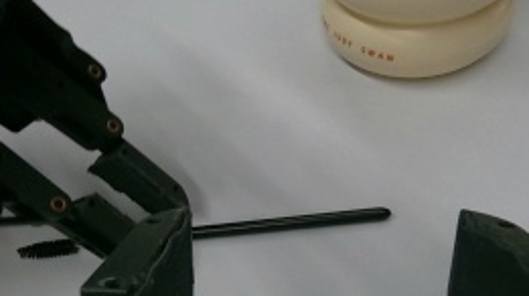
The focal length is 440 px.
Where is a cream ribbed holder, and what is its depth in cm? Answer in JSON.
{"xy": [414, 15], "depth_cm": 19.9}
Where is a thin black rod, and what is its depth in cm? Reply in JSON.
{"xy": [363, 215], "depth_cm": 19.1}
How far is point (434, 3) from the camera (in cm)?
19.3
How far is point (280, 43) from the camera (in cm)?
27.1
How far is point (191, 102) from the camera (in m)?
0.26
